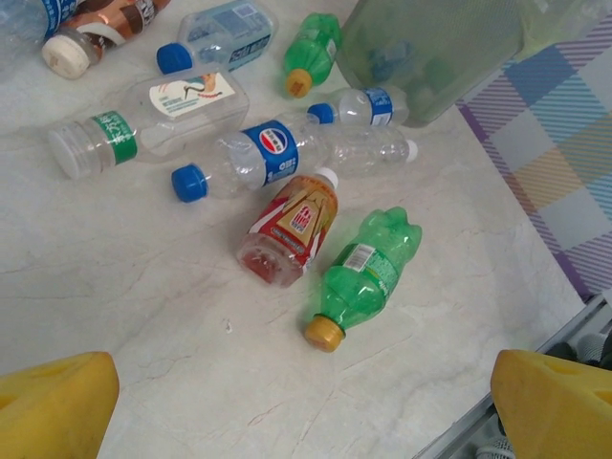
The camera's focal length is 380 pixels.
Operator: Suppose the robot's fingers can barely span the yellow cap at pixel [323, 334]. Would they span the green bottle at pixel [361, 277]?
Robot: no
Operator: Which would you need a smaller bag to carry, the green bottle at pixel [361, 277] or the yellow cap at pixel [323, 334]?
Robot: the yellow cap
